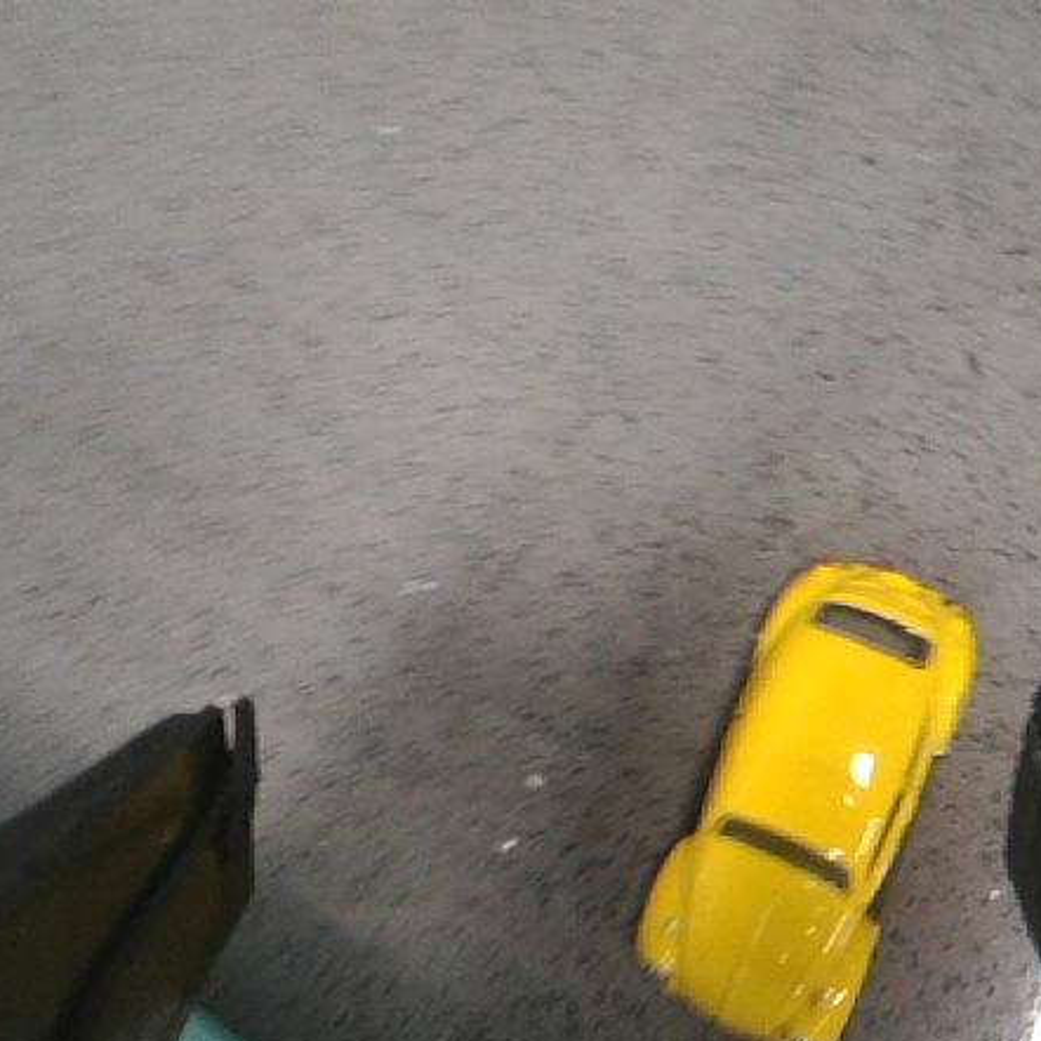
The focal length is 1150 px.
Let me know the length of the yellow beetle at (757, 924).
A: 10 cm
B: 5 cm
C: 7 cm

A

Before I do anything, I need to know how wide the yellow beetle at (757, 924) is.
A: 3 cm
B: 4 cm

B

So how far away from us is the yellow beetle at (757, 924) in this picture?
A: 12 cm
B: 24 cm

B

